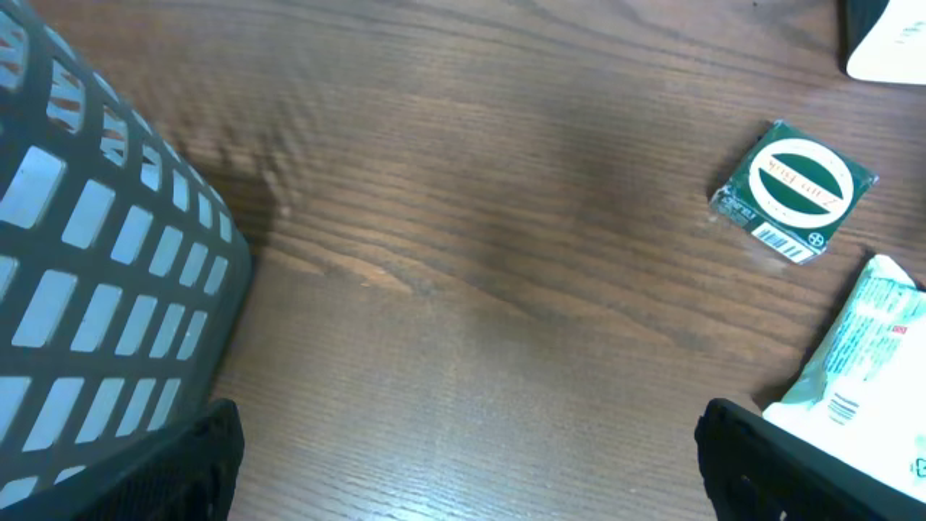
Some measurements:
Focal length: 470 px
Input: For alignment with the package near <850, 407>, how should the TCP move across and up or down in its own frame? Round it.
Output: Right: 22 centimeters and down: 12 centimeters
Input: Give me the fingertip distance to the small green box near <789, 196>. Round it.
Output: 27 centimeters
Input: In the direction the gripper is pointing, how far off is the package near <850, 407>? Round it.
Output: 13 centimeters
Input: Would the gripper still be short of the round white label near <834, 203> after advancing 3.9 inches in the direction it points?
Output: Yes
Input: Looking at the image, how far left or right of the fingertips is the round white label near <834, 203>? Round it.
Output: Right: 21 centimeters
